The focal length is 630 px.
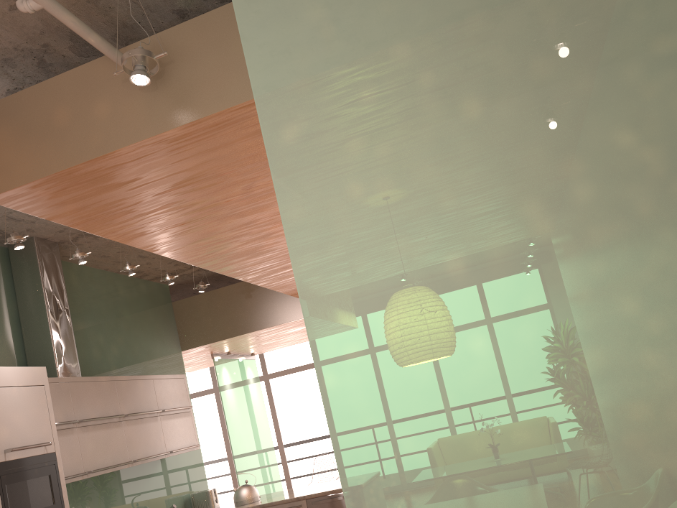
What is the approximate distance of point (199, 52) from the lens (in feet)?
8.28

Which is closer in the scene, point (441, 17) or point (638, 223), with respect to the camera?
point (638, 223)

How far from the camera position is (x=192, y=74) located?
2.52 meters

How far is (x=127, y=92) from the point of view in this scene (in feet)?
8.49

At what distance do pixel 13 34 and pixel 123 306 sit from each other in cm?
387

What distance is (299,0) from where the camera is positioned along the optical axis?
48.4 inches

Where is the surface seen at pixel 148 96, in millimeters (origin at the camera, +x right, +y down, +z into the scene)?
(-740, -610, 2556)

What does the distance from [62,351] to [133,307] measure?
167 centimetres

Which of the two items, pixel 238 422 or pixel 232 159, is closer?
pixel 232 159

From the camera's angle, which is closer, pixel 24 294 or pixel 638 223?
pixel 638 223

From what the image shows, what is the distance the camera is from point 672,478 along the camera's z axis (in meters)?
0.92

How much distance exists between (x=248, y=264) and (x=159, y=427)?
6.13ft

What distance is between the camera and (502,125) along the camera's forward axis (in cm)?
109

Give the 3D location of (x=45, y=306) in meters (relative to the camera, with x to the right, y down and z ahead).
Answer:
(-2.20, 0.39, 4.74)

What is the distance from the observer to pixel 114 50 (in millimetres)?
2535

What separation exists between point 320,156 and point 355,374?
395 millimetres

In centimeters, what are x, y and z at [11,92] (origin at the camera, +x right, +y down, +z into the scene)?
(-154, -76, 309)

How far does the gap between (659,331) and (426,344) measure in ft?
1.17

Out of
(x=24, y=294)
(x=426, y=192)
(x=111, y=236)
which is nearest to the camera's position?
(x=426, y=192)

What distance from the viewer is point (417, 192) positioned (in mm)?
1106

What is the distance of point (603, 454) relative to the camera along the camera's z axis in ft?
3.13

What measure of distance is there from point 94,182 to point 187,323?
4476mm

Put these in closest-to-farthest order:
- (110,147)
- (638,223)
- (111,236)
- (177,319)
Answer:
(638,223), (110,147), (111,236), (177,319)
